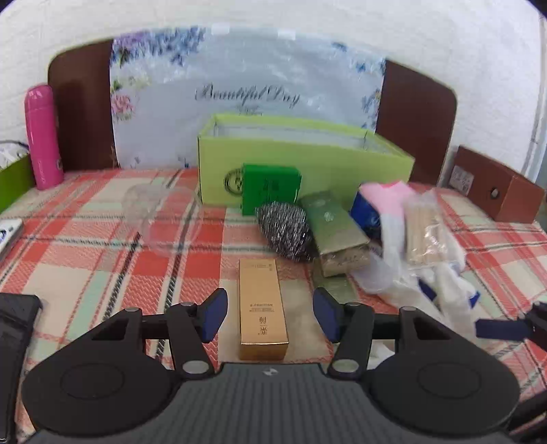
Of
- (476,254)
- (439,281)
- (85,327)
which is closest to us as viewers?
(85,327)

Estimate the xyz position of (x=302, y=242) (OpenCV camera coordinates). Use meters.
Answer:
(0.029, 0.010, 0.225)

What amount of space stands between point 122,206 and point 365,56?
45.8 cm

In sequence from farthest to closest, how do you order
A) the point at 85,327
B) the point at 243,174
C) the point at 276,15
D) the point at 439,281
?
the point at 276,15
the point at 243,174
the point at 439,281
the point at 85,327

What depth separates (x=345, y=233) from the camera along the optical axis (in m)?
0.20

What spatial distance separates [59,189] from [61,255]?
210 mm

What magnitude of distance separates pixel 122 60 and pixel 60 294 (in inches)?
14.69

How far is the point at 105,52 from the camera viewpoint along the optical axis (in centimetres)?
28.7

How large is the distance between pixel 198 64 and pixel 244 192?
9.70 inches

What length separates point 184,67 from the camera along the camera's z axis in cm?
33.1

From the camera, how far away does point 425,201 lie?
236 mm

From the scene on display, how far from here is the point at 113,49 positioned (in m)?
0.29

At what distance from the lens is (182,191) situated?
333 mm

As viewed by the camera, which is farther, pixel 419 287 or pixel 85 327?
pixel 419 287

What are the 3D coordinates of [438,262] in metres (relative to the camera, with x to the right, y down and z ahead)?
(0.170, 0.032, 0.214)

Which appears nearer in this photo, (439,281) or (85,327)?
(85,327)

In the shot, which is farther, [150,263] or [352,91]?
[352,91]

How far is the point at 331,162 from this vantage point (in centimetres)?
28.7

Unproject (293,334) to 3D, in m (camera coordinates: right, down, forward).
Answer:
(0.017, 0.076, 0.176)

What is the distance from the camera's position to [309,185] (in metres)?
0.30

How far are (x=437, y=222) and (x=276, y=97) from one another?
1.022 ft

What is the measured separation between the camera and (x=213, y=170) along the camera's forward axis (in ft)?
0.92

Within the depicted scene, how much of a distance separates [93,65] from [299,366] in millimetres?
516
